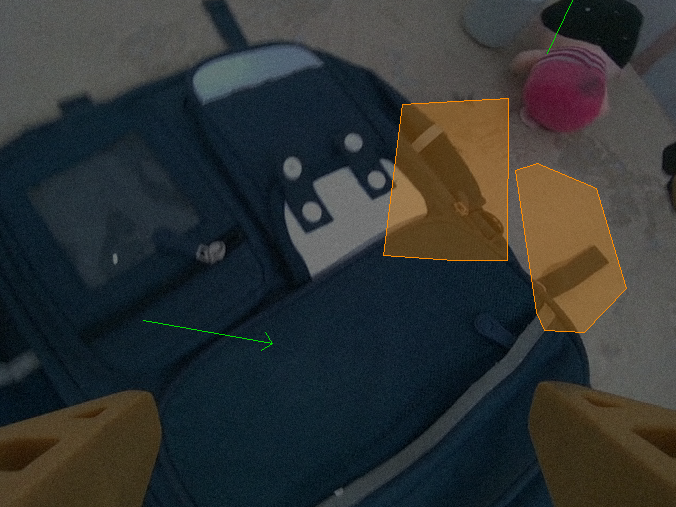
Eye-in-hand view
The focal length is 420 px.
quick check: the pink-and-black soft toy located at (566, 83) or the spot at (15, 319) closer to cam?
the spot at (15, 319)

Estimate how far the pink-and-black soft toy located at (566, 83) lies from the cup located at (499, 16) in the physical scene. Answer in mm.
117 mm

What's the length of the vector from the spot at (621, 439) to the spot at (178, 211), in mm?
258 mm

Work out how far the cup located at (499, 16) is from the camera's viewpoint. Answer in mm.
486 mm

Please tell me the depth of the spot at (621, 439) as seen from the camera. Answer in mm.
66 mm

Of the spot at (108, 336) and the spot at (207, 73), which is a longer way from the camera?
the spot at (207, 73)

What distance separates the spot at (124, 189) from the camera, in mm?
267 mm

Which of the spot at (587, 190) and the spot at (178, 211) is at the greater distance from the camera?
the spot at (587, 190)

